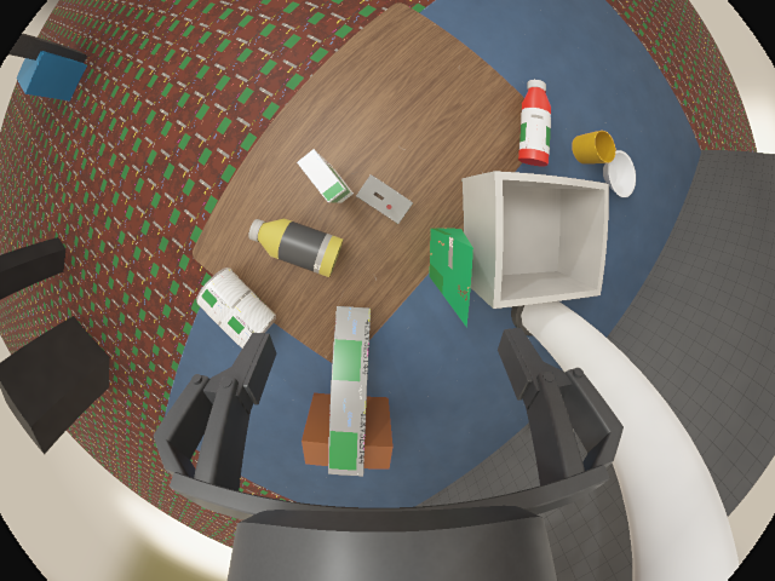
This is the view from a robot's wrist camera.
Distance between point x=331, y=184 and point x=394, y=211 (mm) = 139 mm
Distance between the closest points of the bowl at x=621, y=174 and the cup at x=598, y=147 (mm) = 12 mm
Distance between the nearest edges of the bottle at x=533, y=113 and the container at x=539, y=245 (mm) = 24 mm
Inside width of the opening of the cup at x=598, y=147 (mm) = 51 mm
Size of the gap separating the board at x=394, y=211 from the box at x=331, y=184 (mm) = 5 mm
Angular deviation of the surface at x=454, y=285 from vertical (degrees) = 0°
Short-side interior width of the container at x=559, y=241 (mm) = 139 mm
